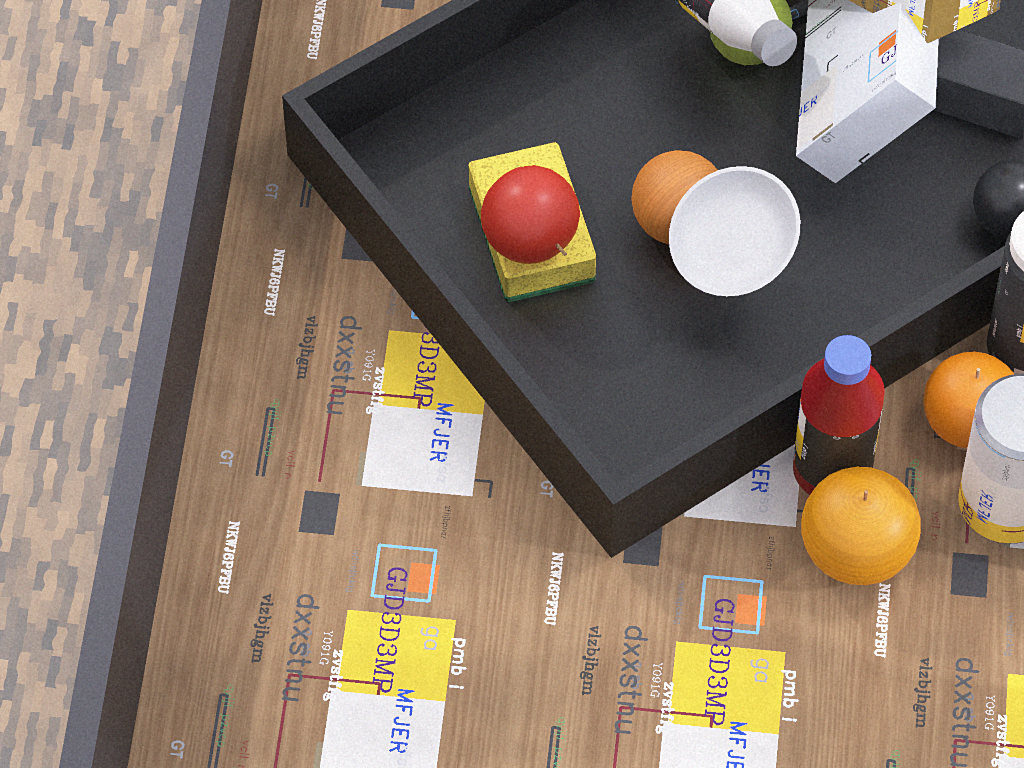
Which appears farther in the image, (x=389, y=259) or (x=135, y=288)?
(x=135, y=288)

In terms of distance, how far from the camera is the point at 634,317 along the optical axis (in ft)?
8.932

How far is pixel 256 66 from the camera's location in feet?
9.306

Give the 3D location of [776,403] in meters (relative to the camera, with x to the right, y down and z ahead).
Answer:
(0.177, 0.013, 2.603)

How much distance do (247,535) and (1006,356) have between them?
0.535m

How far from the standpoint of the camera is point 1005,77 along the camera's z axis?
2.774 meters

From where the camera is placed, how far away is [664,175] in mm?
2706

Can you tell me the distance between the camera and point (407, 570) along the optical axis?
2.624m

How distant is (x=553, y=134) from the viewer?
9.192 ft

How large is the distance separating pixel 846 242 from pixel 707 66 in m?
0.179

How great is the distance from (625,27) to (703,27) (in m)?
0.057

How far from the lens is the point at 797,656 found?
8.498ft

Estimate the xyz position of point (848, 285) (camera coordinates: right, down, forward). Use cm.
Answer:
(23.7, -6.9, 273.6)

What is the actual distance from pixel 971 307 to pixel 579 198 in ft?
0.967

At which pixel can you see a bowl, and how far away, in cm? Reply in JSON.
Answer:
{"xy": [734, 231], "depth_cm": 269.3}

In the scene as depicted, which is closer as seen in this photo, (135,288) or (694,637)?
(694,637)

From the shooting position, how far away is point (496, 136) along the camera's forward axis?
2.801 metres
